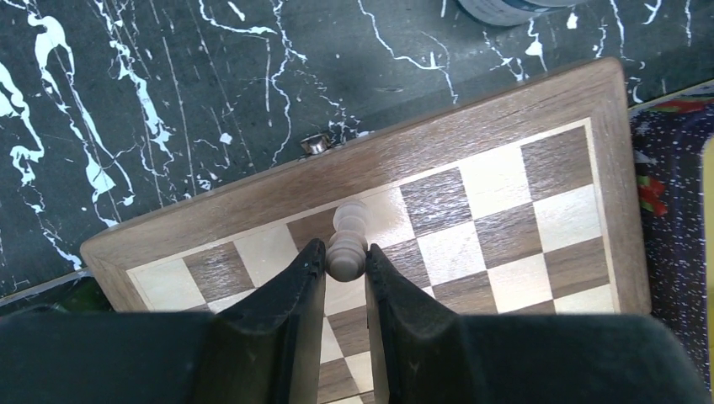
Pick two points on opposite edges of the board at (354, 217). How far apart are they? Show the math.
Physical size ≈ 28.9 cm
Edges: (82, 249), (635, 185)
Size in pixels = sqrt((635 - 82)^2 + (249 - 185)^2) = 557 px
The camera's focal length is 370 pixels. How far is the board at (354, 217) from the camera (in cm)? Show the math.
Distance = focal length * physical size / size in pixels = 370 * 28.9 / 557 = 19.2 cm
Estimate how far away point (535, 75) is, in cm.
18.5
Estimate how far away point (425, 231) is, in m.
0.19
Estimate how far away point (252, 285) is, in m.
0.20
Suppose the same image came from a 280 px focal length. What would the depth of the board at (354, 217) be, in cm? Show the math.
Distance = focal length * physical size / size in pixels = 280 * 28.9 / 557 = 14.5 cm
